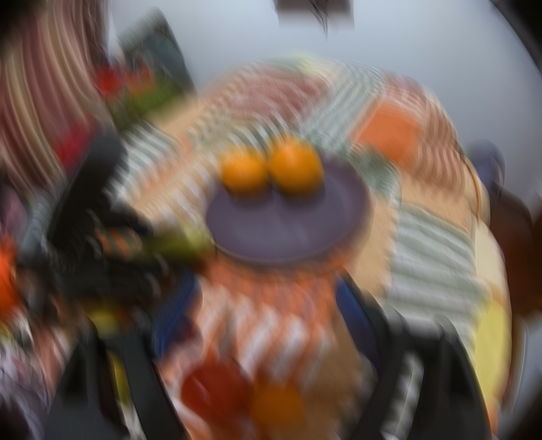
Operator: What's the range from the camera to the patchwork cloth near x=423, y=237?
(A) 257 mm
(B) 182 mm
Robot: (B) 182 mm
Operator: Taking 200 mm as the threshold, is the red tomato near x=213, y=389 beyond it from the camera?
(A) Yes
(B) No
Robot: (B) No
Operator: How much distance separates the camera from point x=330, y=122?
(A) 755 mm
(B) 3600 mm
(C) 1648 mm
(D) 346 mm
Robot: (D) 346 mm
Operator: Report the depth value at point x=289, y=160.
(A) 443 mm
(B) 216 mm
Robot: (B) 216 mm
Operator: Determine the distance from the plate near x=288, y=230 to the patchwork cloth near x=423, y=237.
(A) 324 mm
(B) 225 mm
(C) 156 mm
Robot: (C) 156 mm
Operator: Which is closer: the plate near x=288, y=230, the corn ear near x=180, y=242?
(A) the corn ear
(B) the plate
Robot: (A) the corn ear
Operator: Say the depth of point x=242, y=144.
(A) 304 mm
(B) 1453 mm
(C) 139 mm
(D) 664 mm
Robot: (A) 304 mm
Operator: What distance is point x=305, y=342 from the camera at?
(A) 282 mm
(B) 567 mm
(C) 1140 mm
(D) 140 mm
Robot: (D) 140 mm
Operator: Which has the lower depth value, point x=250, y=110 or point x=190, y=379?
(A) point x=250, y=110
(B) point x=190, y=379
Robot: (B) point x=190, y=379
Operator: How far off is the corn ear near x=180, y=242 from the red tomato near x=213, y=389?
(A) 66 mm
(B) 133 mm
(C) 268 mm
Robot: (B) 133 mm
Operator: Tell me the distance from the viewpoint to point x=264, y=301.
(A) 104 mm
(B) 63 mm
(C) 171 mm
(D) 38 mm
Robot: (C) 171 mm
